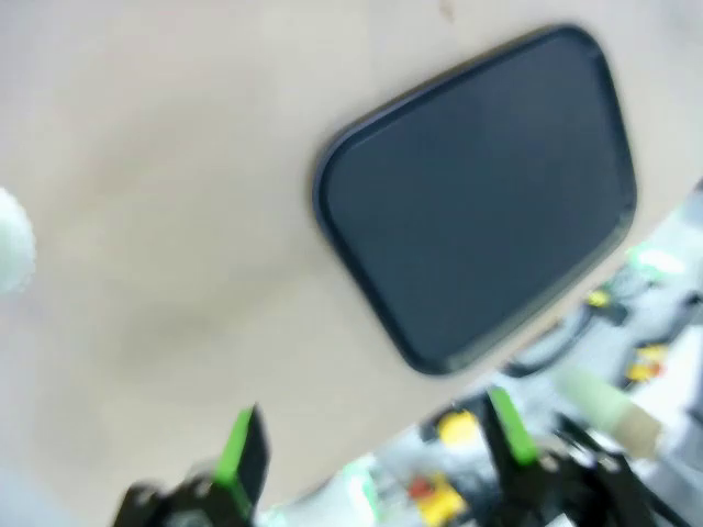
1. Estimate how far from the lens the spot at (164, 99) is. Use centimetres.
23.8 cm.
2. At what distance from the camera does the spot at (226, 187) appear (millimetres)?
273 mm.
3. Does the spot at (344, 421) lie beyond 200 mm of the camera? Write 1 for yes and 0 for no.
1
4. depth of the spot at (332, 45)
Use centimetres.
25.7 cm.
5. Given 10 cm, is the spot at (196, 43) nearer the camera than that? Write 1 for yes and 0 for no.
0
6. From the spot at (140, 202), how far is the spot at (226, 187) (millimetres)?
65 mm.
